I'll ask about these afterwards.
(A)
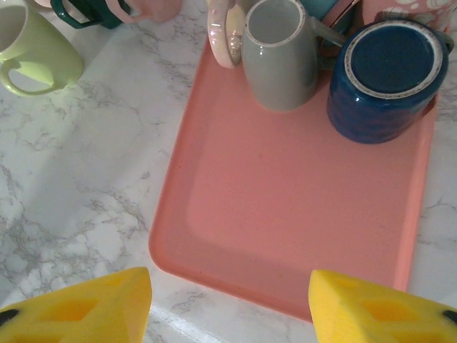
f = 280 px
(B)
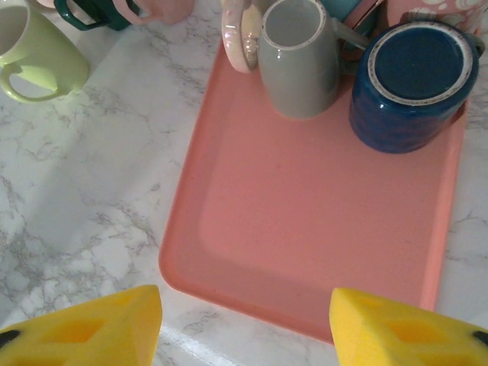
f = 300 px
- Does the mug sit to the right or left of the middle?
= right
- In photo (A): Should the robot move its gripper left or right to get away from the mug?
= left
